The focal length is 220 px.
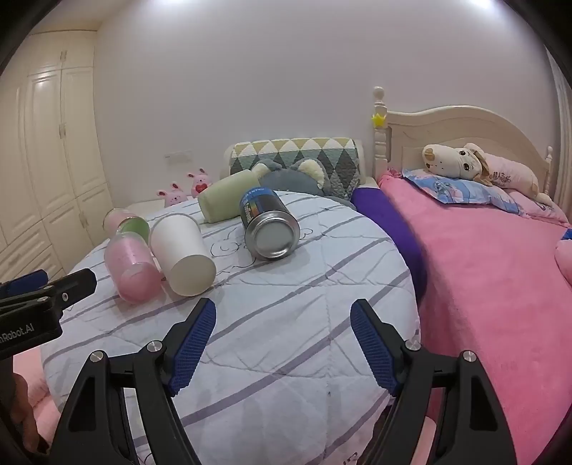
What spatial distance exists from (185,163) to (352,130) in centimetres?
108.0

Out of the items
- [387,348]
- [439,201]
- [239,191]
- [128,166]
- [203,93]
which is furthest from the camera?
[128,166]

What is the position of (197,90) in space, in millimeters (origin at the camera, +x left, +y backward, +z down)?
(518, -1043, -952)

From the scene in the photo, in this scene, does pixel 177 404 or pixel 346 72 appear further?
pixel 346 72

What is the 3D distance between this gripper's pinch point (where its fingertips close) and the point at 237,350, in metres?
0.063

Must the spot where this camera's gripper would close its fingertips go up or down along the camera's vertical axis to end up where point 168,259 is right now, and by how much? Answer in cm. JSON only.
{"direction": "up", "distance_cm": 2.2}

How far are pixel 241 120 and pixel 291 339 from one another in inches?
50.21

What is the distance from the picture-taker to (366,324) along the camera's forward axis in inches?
3.57

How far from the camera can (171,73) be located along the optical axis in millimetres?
978

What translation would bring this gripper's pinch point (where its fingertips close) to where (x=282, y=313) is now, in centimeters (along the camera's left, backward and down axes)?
(0.0, -5.8, 2.3)

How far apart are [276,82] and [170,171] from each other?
942 millimetres

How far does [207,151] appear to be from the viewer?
125.7cm

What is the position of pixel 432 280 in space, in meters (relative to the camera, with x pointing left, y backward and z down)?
(-0.391, -0.474, 0.092)

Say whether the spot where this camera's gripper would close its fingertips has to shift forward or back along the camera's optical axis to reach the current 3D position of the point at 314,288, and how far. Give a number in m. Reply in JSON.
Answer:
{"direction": "forward", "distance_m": 0.082}

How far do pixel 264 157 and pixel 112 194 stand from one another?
5.174 ft

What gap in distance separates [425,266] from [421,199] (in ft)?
1.406

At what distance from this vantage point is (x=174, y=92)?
105.9cm

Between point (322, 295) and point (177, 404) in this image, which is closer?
point (177, 404)

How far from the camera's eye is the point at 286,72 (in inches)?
36.72

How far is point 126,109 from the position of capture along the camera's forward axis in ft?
3.742

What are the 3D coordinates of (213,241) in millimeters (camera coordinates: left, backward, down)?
(102, -320, -6)

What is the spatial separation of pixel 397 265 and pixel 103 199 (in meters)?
2.245

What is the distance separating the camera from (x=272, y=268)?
0.812 feet

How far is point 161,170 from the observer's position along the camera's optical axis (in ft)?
4.536

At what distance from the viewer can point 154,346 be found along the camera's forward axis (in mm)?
68

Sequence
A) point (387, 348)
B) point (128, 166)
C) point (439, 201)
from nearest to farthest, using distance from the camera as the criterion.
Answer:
1. point (387, 348)
2. point (439, 201)
3. point (128, 166)

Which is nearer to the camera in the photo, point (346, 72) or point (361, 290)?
point (361, 290)
